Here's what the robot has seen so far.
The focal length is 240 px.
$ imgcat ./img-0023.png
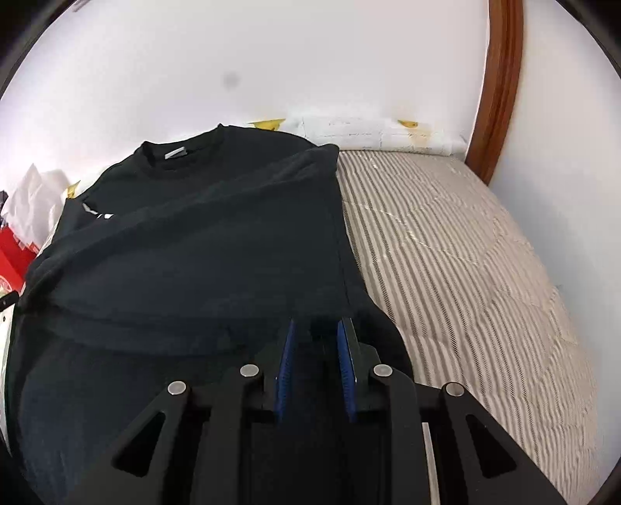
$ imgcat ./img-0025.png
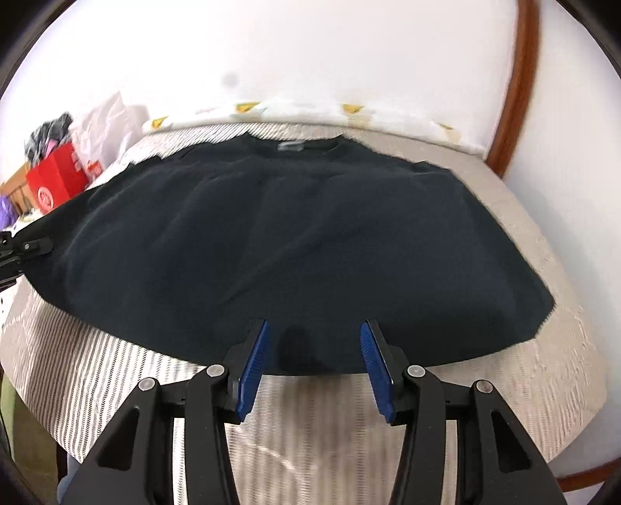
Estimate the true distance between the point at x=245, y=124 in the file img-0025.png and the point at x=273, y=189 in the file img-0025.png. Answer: approximately 347 mm
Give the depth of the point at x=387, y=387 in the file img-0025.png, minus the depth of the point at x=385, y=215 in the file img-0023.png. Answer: -181 mm
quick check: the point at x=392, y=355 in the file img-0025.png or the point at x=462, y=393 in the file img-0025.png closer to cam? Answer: the point at x=462, y=393 in the file img-0025.png
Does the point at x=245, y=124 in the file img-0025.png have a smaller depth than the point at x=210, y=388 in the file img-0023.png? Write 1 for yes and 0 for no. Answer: 0
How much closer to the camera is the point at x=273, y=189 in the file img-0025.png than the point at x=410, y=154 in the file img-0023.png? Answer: 120 mm
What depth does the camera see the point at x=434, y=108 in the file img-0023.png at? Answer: approximately 340 mm
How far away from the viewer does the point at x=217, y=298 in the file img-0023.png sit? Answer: approximately 157 mm
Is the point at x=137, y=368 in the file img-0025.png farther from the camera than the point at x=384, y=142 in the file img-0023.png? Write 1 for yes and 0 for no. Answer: 0
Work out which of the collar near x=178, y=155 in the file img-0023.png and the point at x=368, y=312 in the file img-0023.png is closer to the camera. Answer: the point at x=368, y=312 in the file img-0023.png
